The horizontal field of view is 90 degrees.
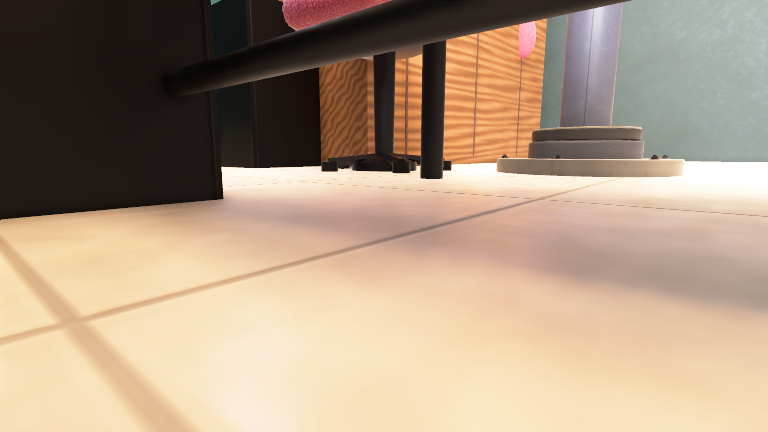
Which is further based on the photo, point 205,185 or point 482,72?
point 482,72

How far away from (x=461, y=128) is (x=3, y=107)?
2.092 meters

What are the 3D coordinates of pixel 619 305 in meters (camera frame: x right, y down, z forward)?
(0.095, 0.036, 0.154)

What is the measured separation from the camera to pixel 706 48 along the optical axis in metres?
3.226

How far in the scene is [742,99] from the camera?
3.124 metres

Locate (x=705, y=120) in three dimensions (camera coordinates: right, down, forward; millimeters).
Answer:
(2752, -817, 3286)

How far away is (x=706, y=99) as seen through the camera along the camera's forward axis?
10.712 ft

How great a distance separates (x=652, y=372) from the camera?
10.7 cm

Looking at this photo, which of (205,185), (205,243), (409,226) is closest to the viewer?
(205,243)

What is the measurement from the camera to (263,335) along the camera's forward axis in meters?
0.128

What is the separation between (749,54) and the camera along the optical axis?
306.7cm

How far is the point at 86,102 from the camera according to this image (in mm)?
388

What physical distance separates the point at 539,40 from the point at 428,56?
8.634ft

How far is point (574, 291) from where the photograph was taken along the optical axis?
6.70 inches

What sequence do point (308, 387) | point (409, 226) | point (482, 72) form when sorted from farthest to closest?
point (482, 72) > point (409, 226) > point (308, 387)

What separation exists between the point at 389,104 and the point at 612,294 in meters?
1.268

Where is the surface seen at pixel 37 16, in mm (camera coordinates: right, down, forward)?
(-320, -184, 354)

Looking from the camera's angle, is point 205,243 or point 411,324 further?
point 205,243

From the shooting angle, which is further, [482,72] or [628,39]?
[628,39]

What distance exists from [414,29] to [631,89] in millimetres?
4222

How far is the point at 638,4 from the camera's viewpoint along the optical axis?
3.483 m

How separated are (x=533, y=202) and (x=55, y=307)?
0.463m

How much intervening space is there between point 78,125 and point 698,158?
14.004ft
